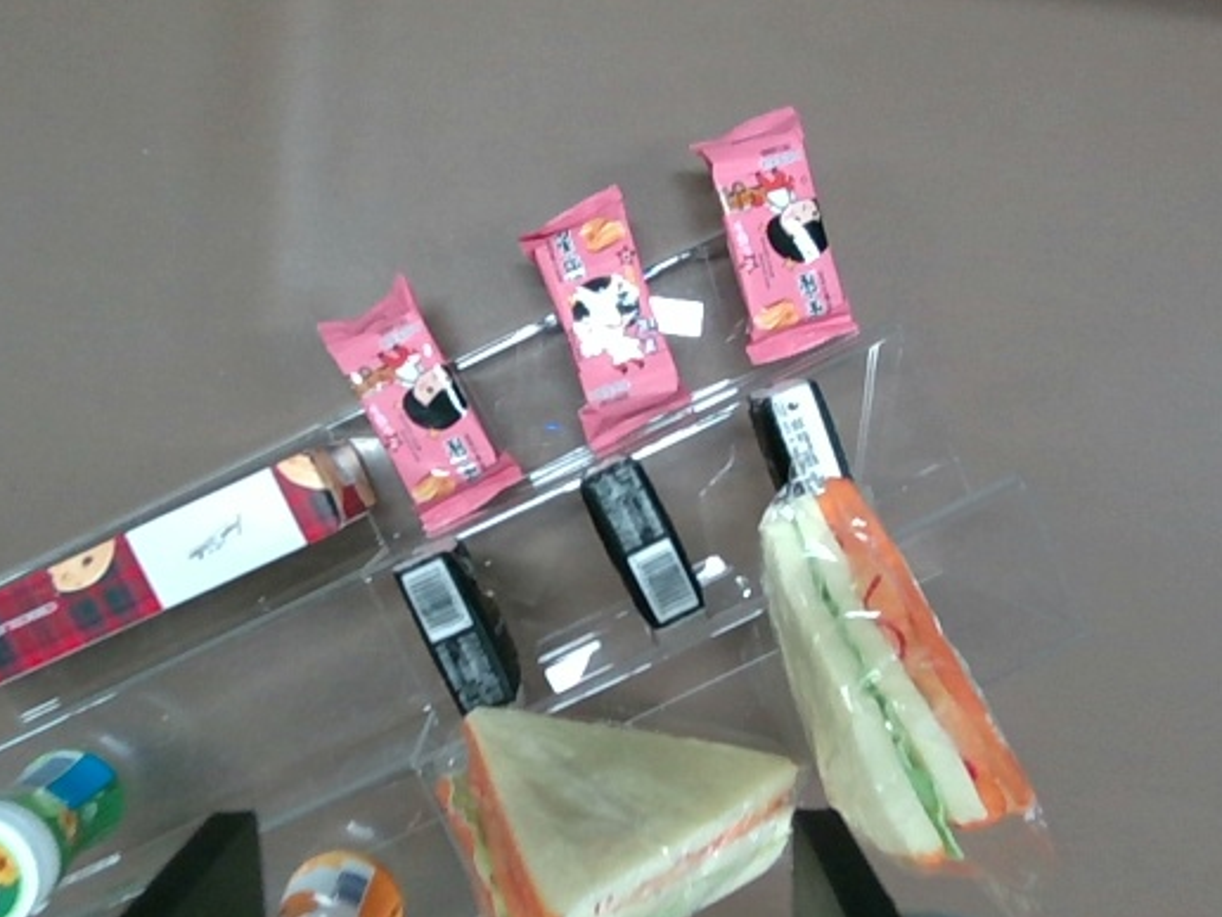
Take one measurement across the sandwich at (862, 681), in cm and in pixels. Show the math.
True size ~ 6.1 cm
Edges: (803, 715), (944, 637)
Apparent size = sqrt((944 - 803)**2 + (715 - 637)**2) = 161 px
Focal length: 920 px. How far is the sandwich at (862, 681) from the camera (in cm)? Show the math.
Depth = focal length * true size / apparent size = 920 * 6.1 / 161 = 34.9 cm
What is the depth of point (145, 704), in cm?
53.0
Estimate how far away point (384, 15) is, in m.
0.514
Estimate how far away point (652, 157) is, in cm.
52.3
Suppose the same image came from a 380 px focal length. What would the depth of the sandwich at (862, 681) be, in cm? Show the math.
Depth = focal length * true size / apparent size = 380 * 6.1 / 161 = 14.4 cm
